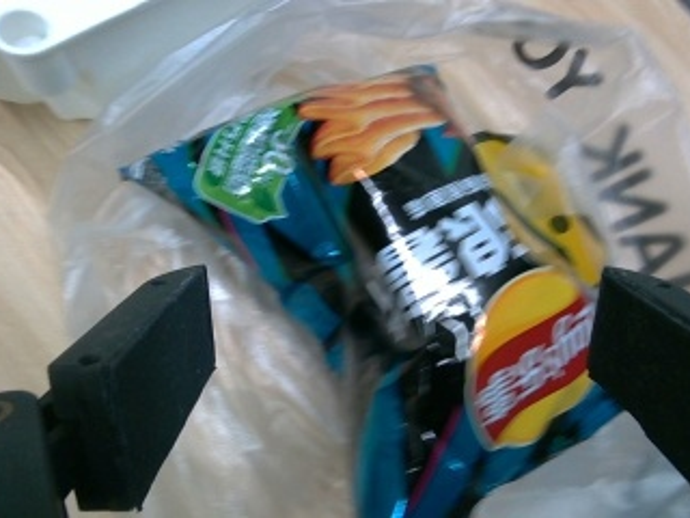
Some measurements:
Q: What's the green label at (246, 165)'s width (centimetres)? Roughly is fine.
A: 4 cm
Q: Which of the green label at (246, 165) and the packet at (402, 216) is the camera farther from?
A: The green label
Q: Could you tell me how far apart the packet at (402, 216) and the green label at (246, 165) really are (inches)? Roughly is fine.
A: 3 in
